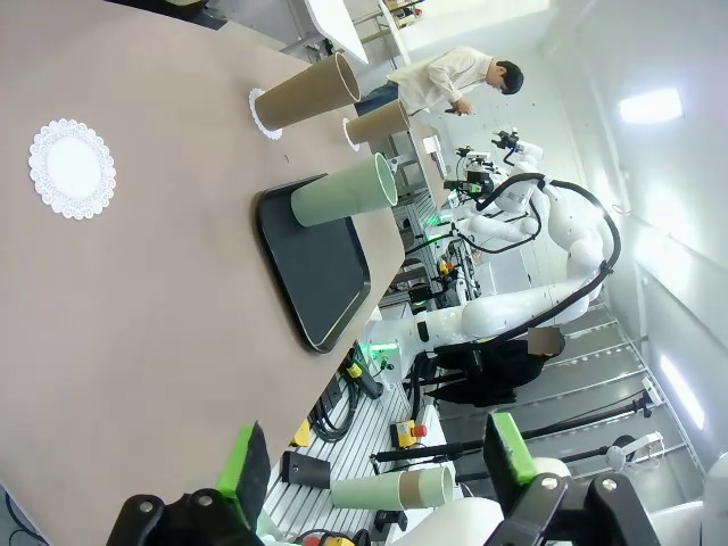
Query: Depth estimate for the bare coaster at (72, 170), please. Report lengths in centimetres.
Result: about 29.1cm
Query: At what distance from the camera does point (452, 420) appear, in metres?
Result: about 4.269m
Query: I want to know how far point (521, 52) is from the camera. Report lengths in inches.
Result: about 170.2in
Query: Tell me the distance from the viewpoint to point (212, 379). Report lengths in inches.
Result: about 16.0in
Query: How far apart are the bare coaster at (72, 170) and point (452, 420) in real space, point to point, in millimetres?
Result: about 4493mm
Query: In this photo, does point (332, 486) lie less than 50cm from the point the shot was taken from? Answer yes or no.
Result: no
